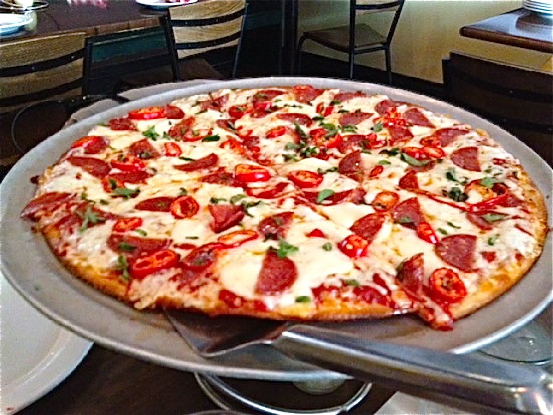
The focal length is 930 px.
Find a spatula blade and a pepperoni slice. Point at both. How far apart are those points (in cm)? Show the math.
Spatula blade: at (222, 331), depth ≈ 58.2 cm
Pepperoni slice: at (337, 197), depth ≈ 71.7 cm
Gap across the image ≈ 11.8 cm
Depth gap = 71.7 - 58.2 = 13.5 cm
Straight-line distance = √(gap across the image² + depth gap²) = √(11.8² + 13.5²) = 17.9 cm
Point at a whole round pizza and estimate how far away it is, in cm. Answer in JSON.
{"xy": [293, 209], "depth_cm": 68.7}
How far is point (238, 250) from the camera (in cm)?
63.6
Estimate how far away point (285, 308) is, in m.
0.592
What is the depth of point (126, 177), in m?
0.741
